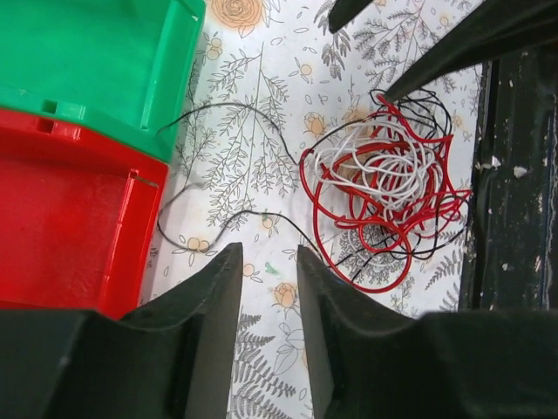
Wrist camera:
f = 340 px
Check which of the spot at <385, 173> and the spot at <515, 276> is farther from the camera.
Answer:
the spot at <515, 276>
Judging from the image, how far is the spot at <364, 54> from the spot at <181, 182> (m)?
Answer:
0.192 m
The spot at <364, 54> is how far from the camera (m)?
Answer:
0.296 m
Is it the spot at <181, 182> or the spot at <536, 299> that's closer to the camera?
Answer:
the spot at <181, 182>
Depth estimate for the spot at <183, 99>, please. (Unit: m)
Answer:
0.233 m
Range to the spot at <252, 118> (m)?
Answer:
0.272 m
